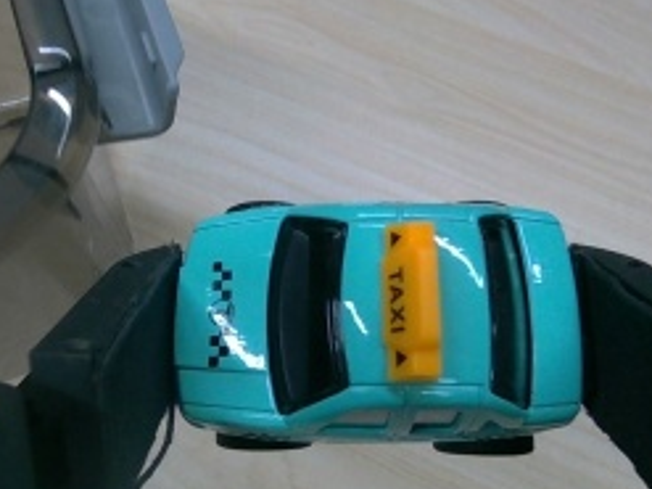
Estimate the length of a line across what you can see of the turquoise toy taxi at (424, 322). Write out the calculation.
Physical span ≈ 5.4 cm
Edge pixels: (178, 322), (579, 322)
Span in pixels = 579 - 178 = 401 px
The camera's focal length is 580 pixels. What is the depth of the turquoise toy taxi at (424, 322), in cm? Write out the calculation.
Distance from the camera = focal length · physical span / span in pixels = 580 · 5.4 / 401 = 7.8 cm
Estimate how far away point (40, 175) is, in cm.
12.0
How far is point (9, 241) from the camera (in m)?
0.119
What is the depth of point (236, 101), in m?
0.270
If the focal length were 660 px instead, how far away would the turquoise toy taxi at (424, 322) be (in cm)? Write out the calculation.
Distance from the camera = focal length · physical span / span in pixels = 660 · 5.4 / 401 = 8.9 cm
